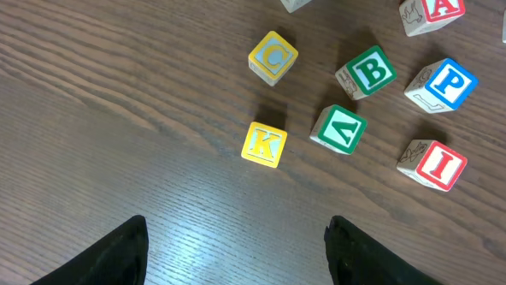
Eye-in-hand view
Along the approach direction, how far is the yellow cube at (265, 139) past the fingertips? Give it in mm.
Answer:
around 125 millimeters
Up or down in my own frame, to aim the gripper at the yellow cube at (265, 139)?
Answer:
down
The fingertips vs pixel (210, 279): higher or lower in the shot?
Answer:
higher
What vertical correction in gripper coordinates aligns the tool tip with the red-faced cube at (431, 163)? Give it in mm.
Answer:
down: 41 millimeters
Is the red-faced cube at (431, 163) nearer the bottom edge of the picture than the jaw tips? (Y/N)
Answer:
N
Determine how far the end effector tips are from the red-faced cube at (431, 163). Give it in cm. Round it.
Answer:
around 19 centimeters
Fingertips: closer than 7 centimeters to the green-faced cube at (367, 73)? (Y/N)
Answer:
N
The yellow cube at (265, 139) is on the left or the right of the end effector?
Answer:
right
